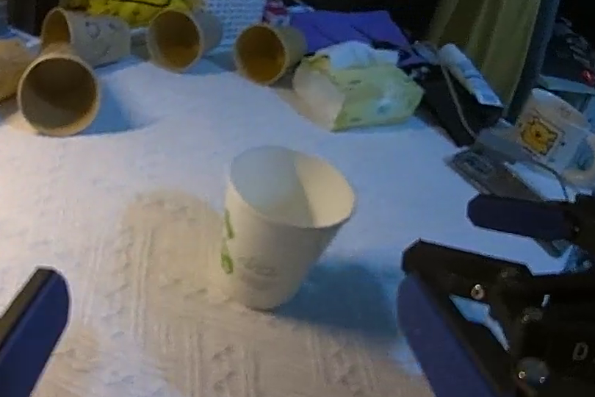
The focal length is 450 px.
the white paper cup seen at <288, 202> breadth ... 5.9 cm
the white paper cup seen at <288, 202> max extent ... 9.7 cm
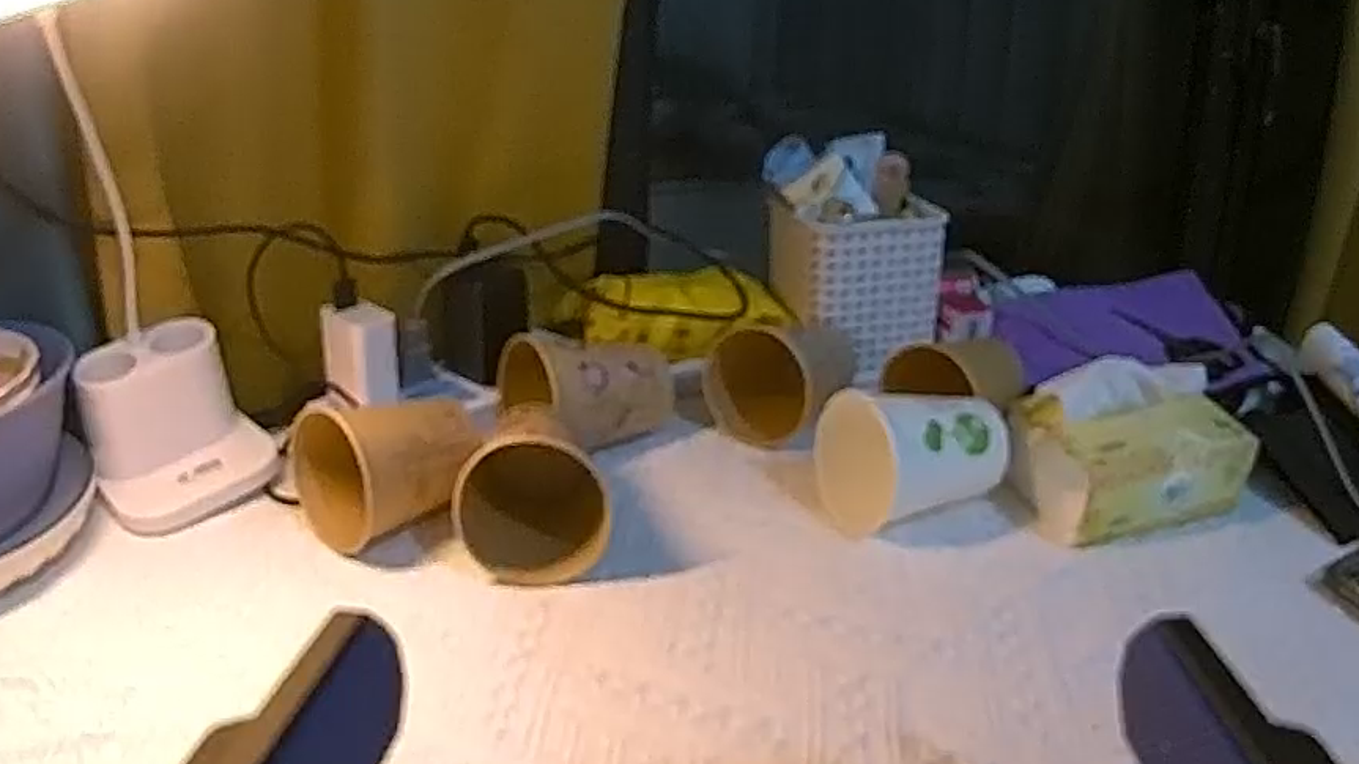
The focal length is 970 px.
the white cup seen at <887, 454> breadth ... 5.9 cm
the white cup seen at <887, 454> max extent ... 10.1 cm
